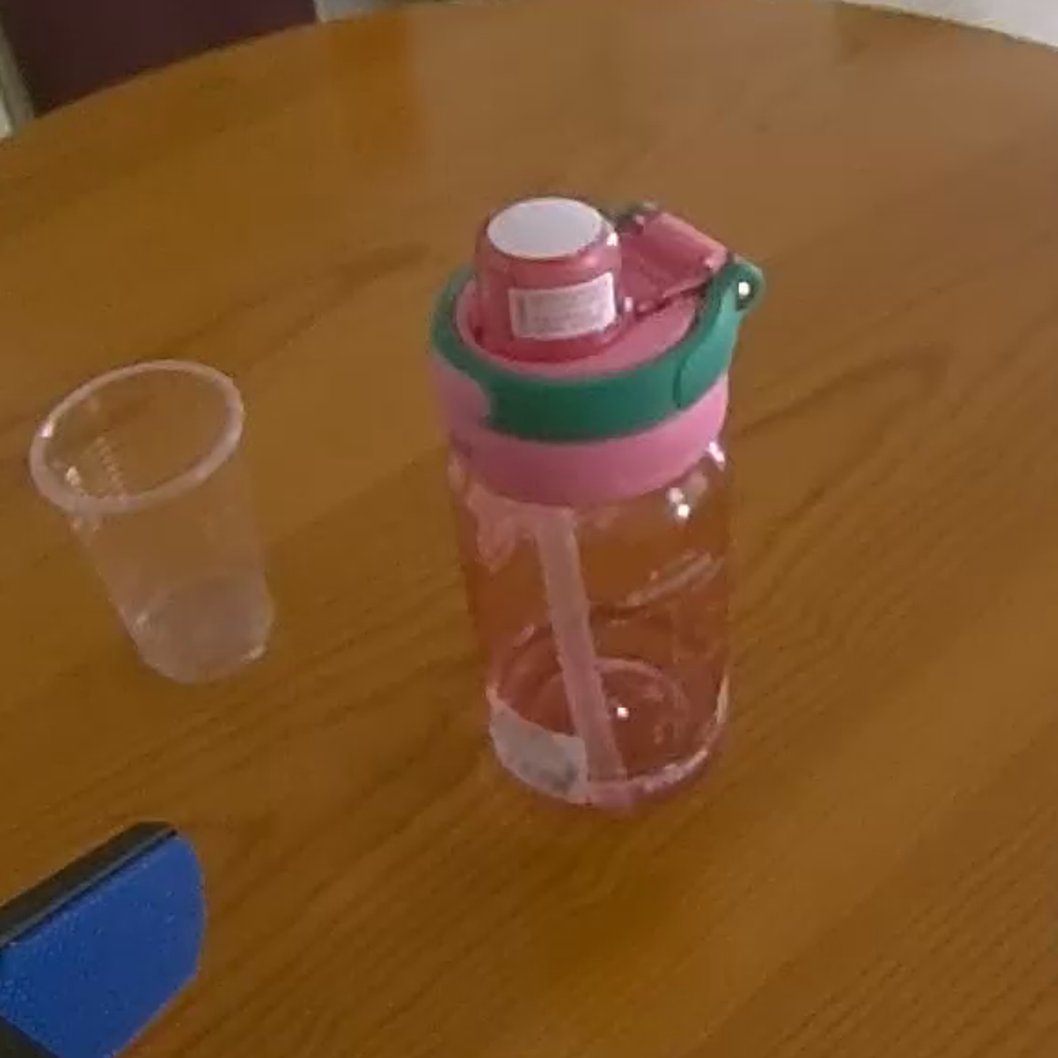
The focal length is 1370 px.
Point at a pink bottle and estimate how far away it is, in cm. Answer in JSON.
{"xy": [582, 352], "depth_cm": 29.1}
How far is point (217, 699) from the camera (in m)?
0.43
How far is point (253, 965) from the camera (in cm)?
36.0
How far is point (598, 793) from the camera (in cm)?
38.4
